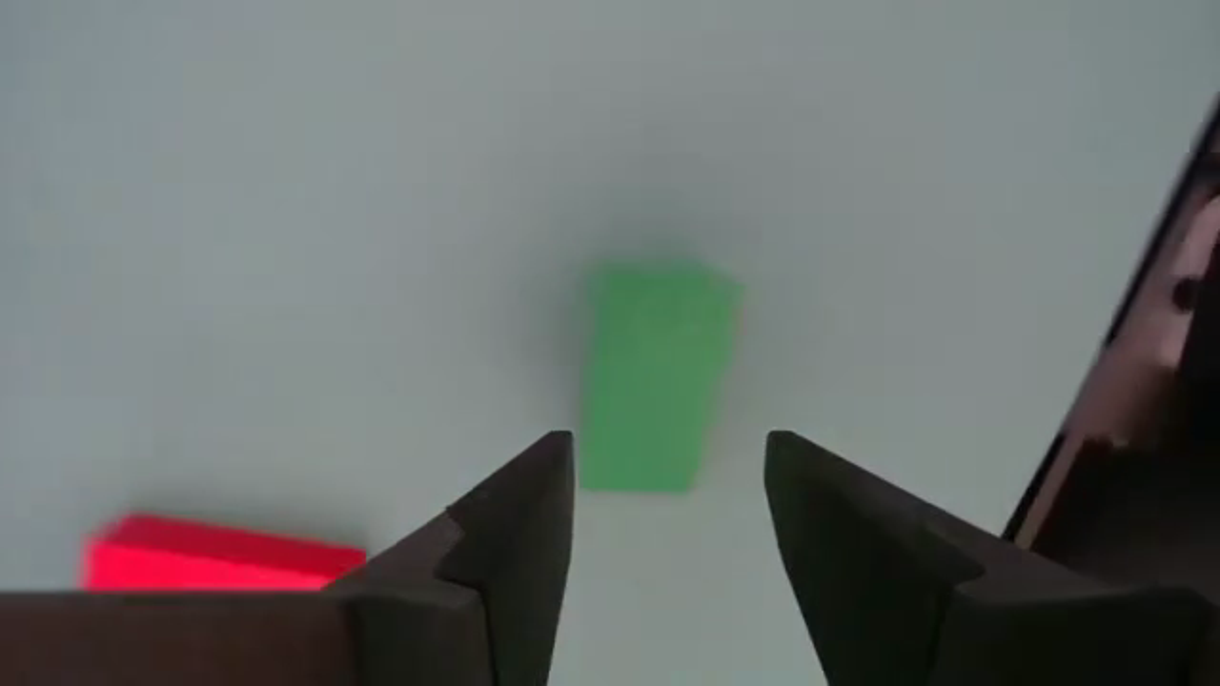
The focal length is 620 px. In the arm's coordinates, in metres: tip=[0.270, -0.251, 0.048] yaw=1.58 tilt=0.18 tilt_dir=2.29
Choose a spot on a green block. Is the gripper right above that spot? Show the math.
Green block: pixel (662, 303)
Going straight down, the gripper lands at: (629, 383)
Offset right in the picture ≈ 0.007 m
Offset up in the picture ≈ 0.020 m
Picture right, in the arm's axes = (cos(yaw), sin(yaw)) = (cos(1.58), sin(1.58)) = (-0.009, 1.000)
Picture up, in the arm's axes = (-sin(yaw), cos(yaw)) = (-1.000, -0.009)
Move = offset right × picture right + offset up × picture up = 0.007 × (-0.009, 1.000) + 0.020 × (-1.000, -0.009) = (-0.020, 0.007) m
Goal = tip + move = (0.270, -0.251) + (-0.020, 0.007) = (0.250, -0.244) m
Distance to move = √((-0.020)² + 0.007²) = 0.021 m
Lined up (within 0.02 m)? 0.021 ≥ 0.02, so no
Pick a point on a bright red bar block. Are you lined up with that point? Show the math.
Bright red bar block: pixel (155, 553)
Going straight down, the gripper lands at: (629, 383)
Offset right in the picture ≈ -0.117 m
Offset up in the picture ≈ -0.039 m
Picture right, in the arm's axes = (cos(yaw), sin(yaw)) = (cos(1.58), sin(1.58)) = (-0.009, 1.000)
Picture up, in the arm's axes = (-sin(yaw), cos(yaw)) = (-1.000, -0.009)
Move = offset right × picture right + offset up × picture up = -0.117 × (-0.009, 1.000) + (-0.039) × (-1.000, -0.009) = (0.040, -0.117) m
Goal = tip + move = (0.270, -0.251) + (0.040, -0.117) = (0.310, -0.368) m
Distance to move = √(0.040² + (-0.117)²) = 0.124 m
Lined up (within 0.02 m)? 0.124 ≥ 0.02, so no
